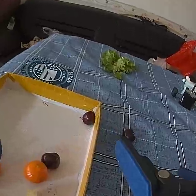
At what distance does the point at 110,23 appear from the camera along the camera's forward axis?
4.841 ft

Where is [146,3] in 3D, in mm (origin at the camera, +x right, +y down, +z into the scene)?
(563, -964, 1519)

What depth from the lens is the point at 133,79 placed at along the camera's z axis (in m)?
0.59

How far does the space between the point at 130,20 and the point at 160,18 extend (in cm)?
38.7

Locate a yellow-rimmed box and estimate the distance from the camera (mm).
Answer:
(86, 171), 228 mm

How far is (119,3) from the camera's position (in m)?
1.54

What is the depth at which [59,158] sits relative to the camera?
24.0cm

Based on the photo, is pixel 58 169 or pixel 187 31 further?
pixel 187 31

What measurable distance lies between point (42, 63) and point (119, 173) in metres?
0.38

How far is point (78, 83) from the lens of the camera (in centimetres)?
45.4

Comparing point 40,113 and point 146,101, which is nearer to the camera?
point 40,113

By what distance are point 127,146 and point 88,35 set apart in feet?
5.02

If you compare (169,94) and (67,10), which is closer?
(169,94)

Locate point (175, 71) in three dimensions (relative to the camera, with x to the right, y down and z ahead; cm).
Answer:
(65.8, -21.0, 127.3)

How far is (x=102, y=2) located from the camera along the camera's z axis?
5.065 feet

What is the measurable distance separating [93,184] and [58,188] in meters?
0.06

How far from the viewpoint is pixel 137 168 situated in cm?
8.5

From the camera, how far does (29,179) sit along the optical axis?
0.20 m
